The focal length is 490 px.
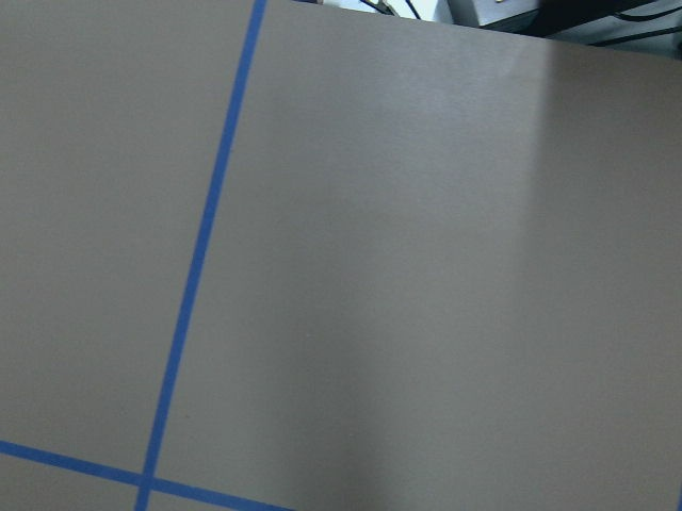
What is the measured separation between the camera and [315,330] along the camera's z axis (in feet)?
1.255

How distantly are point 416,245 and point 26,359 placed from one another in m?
0.327

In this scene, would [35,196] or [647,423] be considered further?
[35,196]

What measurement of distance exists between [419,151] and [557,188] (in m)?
0.109

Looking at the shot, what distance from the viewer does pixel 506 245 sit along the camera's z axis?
37.6 cm

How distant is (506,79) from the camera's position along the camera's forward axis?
38.2 cm

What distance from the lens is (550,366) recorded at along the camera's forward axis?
369 millimetres

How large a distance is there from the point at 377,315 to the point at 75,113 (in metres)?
0.299

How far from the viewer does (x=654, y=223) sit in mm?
369

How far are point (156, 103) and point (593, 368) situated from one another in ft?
1.312

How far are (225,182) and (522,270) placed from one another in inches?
9.53

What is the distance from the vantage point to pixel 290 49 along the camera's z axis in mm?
396

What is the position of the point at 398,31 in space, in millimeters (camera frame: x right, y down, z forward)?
(45, -177, 390)

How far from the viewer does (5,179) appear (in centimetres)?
40.7

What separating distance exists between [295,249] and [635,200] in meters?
0.261

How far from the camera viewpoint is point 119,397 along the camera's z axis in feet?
1.281

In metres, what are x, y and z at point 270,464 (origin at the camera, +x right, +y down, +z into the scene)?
(-0.055, 0.163, 0.380)

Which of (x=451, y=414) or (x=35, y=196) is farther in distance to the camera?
(x=35, y=196)

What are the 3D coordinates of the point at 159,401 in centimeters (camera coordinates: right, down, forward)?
(-14.4, 11.7, 38.8)

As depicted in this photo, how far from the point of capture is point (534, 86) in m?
0.380

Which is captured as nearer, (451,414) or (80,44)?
(451,414)
